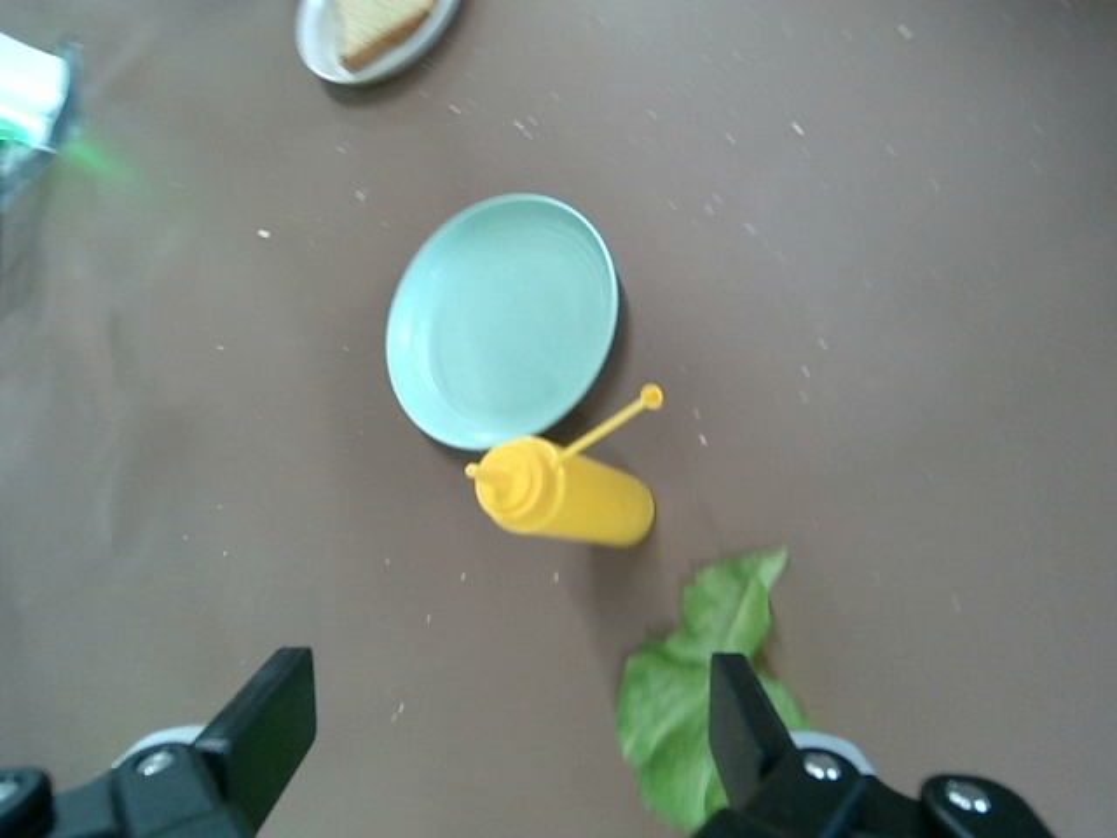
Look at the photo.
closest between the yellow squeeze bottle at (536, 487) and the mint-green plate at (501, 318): The yellow squeeze bottle
